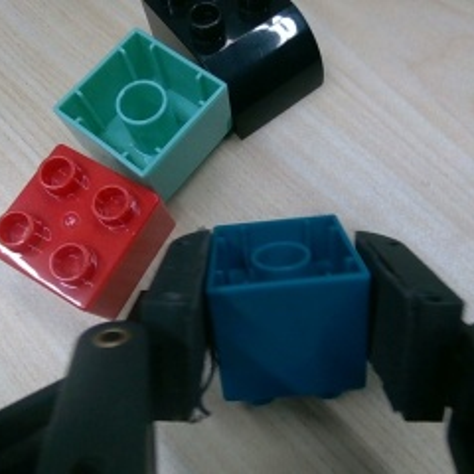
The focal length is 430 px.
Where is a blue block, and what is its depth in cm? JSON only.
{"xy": [287, 297], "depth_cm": 7.7}
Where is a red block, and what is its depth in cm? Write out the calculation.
Pixel: (76, 228)
Edges: (22, 191), (144, 268)
Span in the image = sqrt((144 - 22)^2 + (268 - 191)^2) = 144 px
Real span: about 3.5 cm
Depth = focal length * real span / span in the image = 430 * 3.5 / 144 = 10.5 cm
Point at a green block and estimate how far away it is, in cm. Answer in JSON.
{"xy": [151, 109], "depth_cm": 11.4}
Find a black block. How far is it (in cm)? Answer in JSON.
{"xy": [247, 50], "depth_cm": 11.6}
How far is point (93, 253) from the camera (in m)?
0.10
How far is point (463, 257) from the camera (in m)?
0.12
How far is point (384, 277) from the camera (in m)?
0.08
